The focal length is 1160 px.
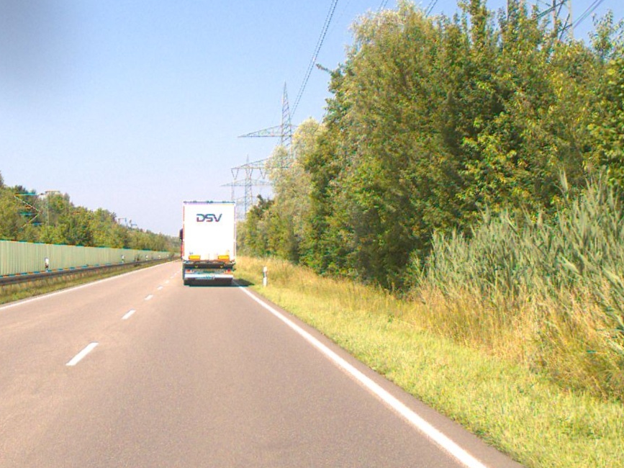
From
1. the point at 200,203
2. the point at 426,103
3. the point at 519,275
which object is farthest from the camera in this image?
the point at 200,203

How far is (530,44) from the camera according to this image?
29.1m

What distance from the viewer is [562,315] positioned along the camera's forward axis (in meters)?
13.8

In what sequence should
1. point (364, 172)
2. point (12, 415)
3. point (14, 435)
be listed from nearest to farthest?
point (14, 435)
point (12, 415)
point (364, 172)

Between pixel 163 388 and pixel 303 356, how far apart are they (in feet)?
14.6

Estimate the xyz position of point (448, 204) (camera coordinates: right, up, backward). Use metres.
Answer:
(3.96, 0.80, -34.29)

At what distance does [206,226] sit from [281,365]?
130 feet

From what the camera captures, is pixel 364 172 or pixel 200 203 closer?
pixel 364 172

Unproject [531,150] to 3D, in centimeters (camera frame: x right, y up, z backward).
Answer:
(538, 196, -2914)

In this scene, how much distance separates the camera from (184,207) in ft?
179

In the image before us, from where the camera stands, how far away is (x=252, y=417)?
10.8 meters

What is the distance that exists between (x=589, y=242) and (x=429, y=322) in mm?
8876

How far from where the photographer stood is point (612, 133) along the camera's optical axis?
2023 centimetres

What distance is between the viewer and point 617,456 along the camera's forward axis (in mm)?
7741

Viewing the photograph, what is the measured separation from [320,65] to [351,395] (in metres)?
39.0

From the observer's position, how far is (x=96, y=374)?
1434 cm

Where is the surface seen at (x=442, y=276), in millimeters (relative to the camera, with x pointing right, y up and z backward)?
(2294, -726, -20864)

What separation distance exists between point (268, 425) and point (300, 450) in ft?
4.41

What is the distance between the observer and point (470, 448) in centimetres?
922

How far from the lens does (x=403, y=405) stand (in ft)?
38.7

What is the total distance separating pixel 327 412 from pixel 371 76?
28.0m

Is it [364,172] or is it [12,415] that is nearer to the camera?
[12,415]

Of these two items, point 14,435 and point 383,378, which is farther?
point 383,378
